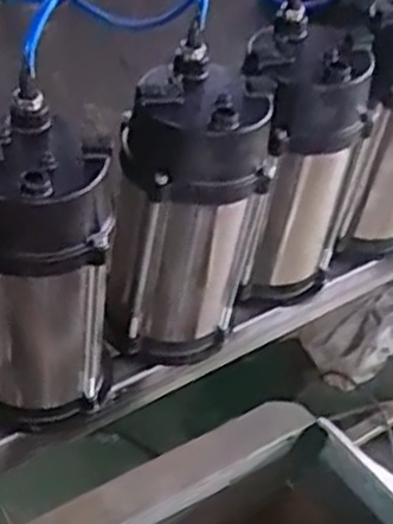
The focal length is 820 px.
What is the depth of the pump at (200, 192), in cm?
74.6
